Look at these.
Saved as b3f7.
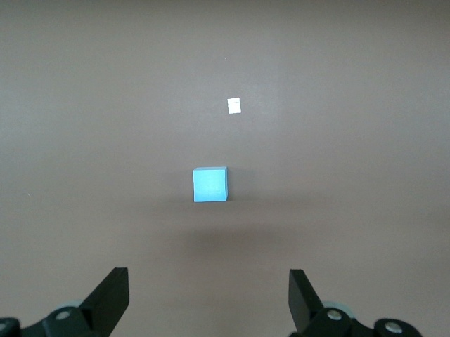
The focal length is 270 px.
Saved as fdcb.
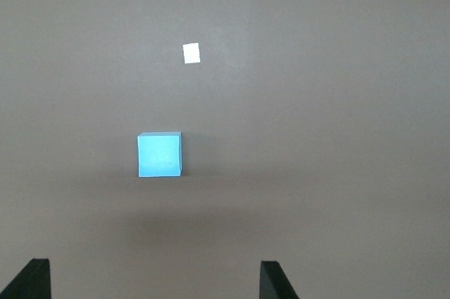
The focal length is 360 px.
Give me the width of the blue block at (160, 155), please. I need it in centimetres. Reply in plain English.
I'd say 6.3 centimeters.
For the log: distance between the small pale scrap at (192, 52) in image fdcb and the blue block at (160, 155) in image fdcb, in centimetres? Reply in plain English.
That's roughly 17.0 centimeters.
